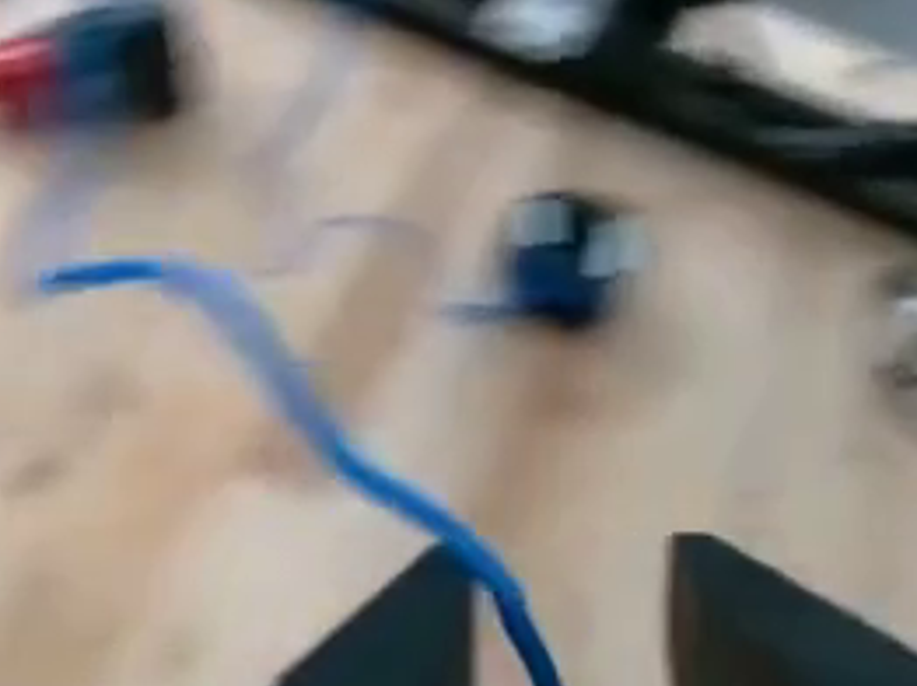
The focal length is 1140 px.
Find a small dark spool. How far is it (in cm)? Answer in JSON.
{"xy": [568, 236], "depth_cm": 56.1}
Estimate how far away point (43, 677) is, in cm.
42.3
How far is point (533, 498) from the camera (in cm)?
51.6
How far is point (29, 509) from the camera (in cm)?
46.0
